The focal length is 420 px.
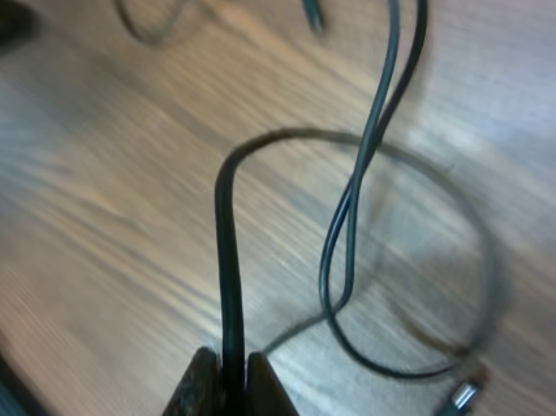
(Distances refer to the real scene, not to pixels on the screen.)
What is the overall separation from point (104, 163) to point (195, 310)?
13.2 cm

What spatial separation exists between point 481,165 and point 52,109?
0.31 metres

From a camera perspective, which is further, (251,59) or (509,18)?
(251,59)

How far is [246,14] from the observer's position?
25.9 centimetres

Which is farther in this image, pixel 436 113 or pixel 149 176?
pixel 149 176

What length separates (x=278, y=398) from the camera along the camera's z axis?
0.226ft

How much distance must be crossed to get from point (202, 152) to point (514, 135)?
175 millimetres

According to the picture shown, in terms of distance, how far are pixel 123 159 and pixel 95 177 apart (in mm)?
32

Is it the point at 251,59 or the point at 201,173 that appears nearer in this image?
the point at 251,59

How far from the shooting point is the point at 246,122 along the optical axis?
0.864ft

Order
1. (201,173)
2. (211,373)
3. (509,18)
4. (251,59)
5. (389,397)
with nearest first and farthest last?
(211,373) < (509,18) < (389,397) < (251,59) < (201,173)

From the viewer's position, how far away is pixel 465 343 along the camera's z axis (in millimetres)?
222

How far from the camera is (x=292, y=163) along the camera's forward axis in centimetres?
25.3

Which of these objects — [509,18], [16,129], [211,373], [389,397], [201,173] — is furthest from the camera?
[16,129]

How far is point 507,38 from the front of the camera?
20.7cm

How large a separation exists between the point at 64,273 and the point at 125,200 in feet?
0.31

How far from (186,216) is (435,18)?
0.18 m

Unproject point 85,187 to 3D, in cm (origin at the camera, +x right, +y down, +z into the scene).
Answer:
(-15.3, -1.6, 32.3)

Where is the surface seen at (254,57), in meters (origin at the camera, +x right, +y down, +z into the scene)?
(-0.015, -0.091, 0.258)

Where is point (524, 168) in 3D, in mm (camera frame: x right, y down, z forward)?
(115, -18, 208)

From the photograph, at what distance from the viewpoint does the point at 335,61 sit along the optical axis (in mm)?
239

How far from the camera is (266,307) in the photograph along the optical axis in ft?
0.87

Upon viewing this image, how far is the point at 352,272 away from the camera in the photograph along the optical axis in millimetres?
240
